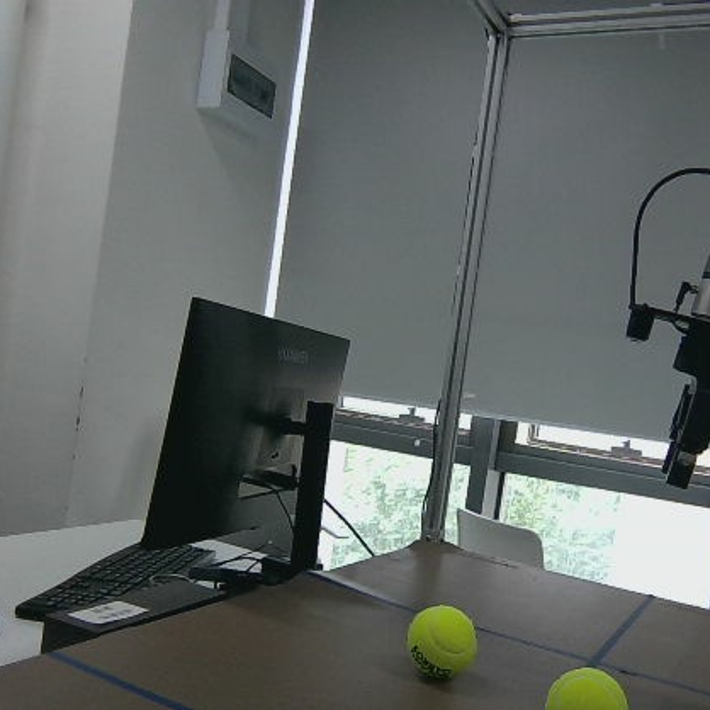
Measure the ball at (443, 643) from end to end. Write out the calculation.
Actual size: about 6.7 cm
Edge pixels: (426, 608), (458, 672)
Size in pixels = sqrt((458 - 426)^2 + (672 - 608)^2) = 72 px
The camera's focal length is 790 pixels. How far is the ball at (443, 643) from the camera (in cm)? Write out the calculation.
Depth = focal length * actual size / size in pixels = 790 * 6.7 / 72 = 73.5 cm
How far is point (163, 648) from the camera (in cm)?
74.7
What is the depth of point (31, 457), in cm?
218.3
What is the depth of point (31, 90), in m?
2.162
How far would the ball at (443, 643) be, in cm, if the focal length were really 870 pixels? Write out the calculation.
Depth = focal length * actual size / size in pixels = 870 * 6.7 / 72 = 81.0 cm
